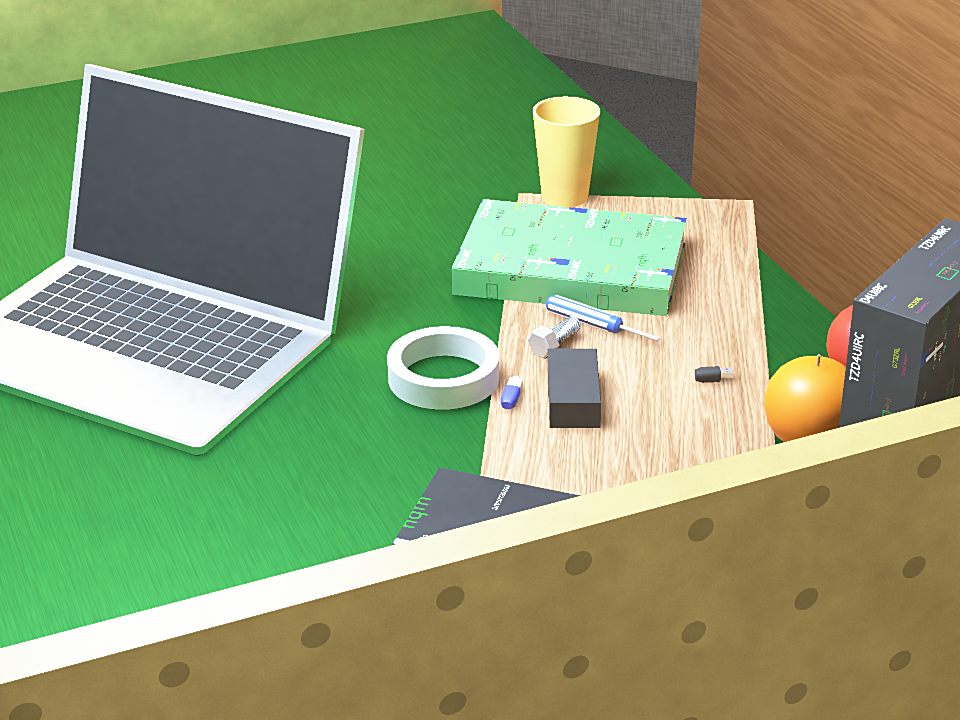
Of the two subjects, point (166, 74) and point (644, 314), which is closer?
point (644, 314)

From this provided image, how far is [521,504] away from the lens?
58.95 inches

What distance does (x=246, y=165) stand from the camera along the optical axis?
173.9cm

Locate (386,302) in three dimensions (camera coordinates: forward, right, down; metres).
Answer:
(1.794, -0.090, -0.055)

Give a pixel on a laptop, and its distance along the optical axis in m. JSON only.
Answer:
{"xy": [185, 261], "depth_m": 1.787}

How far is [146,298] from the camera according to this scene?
1779 millimetres

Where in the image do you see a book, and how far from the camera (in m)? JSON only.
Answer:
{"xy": [571, 256], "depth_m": 1.801}

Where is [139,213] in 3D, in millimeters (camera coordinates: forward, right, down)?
(1803, -330, -142)

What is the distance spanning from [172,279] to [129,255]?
54 mm

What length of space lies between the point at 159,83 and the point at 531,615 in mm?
1096

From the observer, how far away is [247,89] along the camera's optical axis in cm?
221.0

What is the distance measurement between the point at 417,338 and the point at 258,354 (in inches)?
5.73

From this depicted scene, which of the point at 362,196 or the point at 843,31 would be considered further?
the point at 843,31

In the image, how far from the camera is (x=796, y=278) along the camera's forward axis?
2477 millimetres

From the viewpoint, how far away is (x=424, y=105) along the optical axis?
2168 millimetres

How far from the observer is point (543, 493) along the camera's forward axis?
150.9cm

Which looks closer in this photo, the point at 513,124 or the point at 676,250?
the point at 676,250

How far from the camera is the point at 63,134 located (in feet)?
6.929

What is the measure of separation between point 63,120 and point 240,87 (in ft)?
0.699
